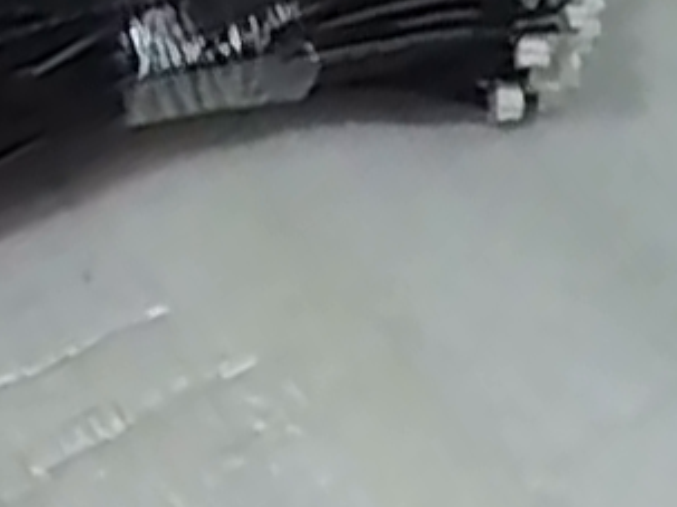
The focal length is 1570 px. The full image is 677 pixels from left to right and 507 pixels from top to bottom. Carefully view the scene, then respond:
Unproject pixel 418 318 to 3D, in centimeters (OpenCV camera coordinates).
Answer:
(2.3, 1.8, 44.1)

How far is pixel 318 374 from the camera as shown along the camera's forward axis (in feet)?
1.390

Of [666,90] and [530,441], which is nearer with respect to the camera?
[530,441]

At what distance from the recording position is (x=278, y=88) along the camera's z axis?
1.509 ft

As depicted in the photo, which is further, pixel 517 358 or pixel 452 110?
pixel 452 110

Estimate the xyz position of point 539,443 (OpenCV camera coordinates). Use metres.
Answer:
(0.053, 0.050, 0.415)

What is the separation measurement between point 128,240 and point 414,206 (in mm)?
87

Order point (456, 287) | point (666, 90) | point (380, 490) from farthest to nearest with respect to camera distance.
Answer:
point (666, 90) > point (456, 287) > point (380, 490)

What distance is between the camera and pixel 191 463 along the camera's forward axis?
0.396 metres

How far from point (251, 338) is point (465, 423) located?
0.062 m

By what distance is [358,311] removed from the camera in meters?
0.439

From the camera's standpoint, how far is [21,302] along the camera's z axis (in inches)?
16.68

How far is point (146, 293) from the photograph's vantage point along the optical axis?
43.1cm

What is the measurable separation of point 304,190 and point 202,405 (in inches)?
3.35

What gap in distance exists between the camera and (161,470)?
0.395m

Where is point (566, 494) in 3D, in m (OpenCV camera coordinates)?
(0.058, 0.062, 0.405)

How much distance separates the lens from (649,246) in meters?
0.463

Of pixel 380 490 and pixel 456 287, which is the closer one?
pixel 380 490

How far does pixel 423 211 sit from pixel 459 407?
72mm

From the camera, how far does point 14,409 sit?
1.324 ft

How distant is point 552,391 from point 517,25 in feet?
0.368

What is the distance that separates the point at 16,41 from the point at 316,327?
0.373 feet

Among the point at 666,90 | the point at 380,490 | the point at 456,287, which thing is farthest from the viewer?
the point at 666,90
